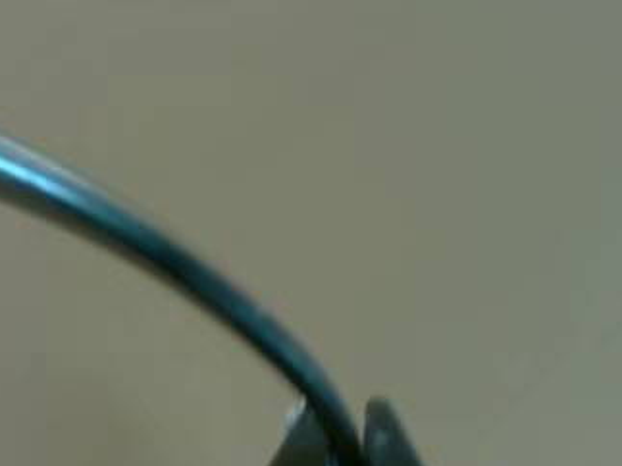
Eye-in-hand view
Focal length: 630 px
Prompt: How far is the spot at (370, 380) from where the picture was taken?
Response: 0.349 m.

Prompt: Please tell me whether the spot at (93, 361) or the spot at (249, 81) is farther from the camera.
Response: The spot at (93, 361).

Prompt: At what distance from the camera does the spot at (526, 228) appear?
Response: 0.299 m.

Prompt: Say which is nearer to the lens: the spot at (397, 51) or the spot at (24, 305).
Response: The spot at (397, 51).

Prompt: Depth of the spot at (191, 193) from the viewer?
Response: 0.303 m.

